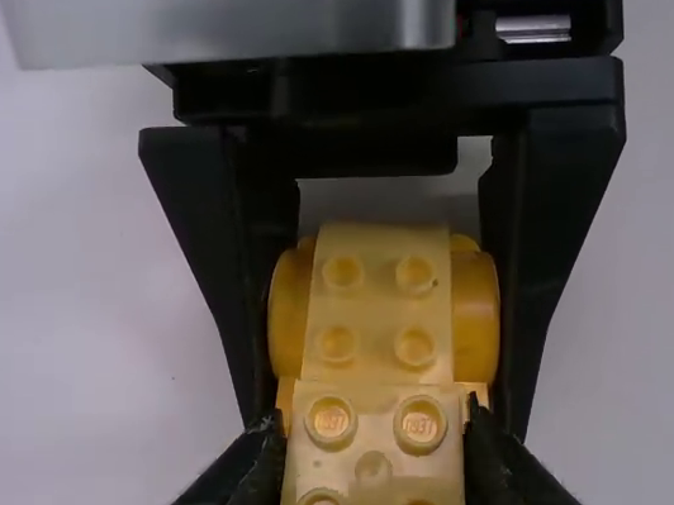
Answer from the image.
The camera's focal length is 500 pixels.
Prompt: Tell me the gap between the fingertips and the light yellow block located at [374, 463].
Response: 0.8 centimeters

